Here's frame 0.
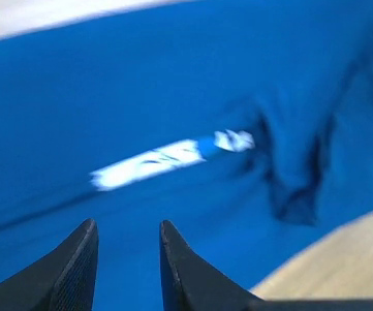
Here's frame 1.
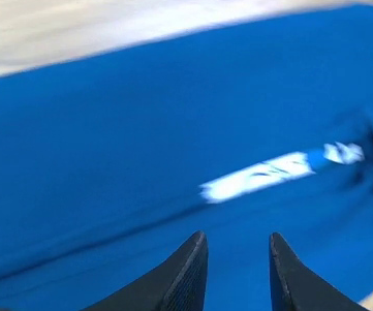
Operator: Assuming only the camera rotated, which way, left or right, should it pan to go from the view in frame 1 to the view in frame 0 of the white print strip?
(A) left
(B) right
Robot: B
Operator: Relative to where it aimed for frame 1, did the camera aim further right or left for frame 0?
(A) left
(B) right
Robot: B
